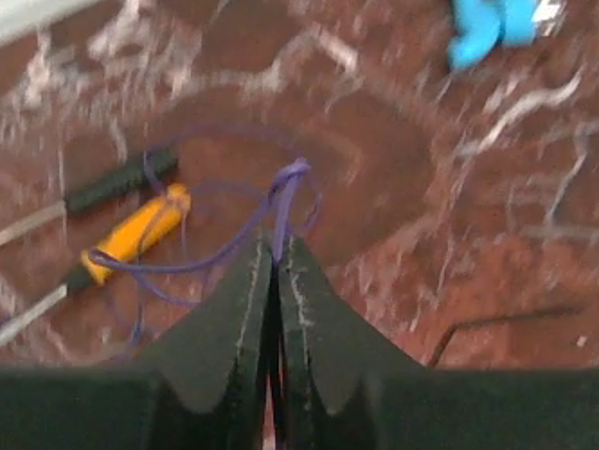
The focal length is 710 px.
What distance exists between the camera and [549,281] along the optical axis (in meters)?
0.414

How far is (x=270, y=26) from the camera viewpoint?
1.672 ft

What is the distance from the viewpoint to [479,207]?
438mm

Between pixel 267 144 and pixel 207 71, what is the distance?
0.251 ft

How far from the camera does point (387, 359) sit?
85 millimetres

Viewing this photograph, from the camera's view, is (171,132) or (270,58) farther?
(270,58)

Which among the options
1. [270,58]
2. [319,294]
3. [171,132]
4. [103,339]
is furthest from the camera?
[270,58]

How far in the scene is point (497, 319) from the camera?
0.401m

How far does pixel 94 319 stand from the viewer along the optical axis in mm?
392

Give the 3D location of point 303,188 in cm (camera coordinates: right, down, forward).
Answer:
(0.2, -2.4, 44.1)

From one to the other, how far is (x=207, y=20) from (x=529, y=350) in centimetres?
31.5

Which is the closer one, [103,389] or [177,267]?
[103,389]

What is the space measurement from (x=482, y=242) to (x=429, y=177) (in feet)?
0.175

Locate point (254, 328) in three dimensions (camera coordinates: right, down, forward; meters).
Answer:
(-0.006, 0.014, 0.096)

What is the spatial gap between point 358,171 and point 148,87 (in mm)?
157

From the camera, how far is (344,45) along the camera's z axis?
503 mm

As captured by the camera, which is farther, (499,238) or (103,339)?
(499,238)

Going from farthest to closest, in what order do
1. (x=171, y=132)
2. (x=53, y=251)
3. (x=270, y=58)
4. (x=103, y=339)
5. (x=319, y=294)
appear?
(x=270, y=58) > (x=171, y=132) > (x=53, y=251) > (x=103, y=339) > (x=319, y=294)

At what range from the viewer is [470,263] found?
41.8 cm

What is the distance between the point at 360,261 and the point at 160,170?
133 millimetres

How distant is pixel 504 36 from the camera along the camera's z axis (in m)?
0.490

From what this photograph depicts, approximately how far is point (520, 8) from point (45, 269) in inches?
14.02

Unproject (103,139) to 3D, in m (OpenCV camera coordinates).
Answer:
(-0.128, -0.056, 0.453)
